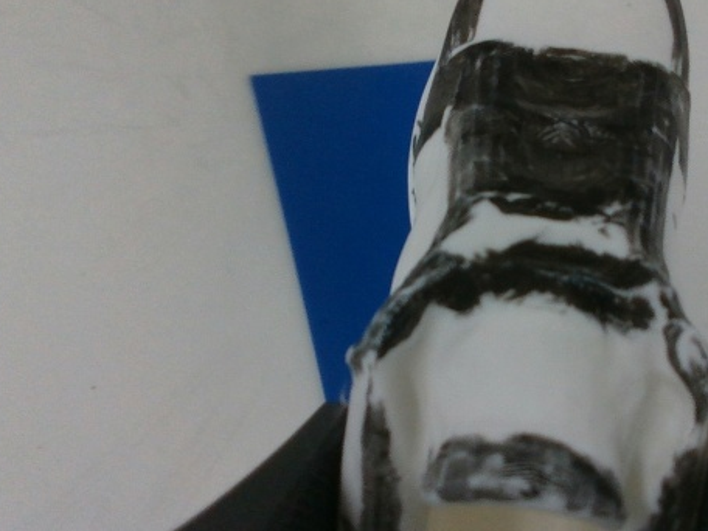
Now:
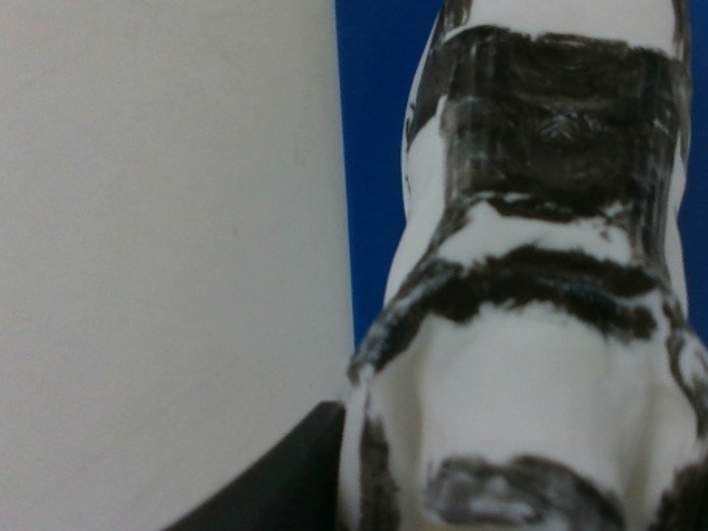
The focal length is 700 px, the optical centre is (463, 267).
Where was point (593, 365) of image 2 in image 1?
moved
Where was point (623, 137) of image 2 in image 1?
on the gripper
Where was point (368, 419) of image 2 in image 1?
moved
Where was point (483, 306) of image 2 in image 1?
moved
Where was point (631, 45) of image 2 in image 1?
moved
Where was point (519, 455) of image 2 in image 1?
moved
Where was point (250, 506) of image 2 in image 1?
on the gripper
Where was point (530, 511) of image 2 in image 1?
moved
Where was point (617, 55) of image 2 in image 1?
moved
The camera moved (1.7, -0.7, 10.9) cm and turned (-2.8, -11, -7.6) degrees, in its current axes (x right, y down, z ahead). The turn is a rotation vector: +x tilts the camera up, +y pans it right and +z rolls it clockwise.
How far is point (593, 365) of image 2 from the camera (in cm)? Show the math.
In image 1: it moved, so can't triangulate
Depth by eye ≈ 8.3 cm
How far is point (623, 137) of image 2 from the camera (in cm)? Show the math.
In image 1: it moves with the camera, so can't triangulate
Depth by eye ≈ 9.9 cm
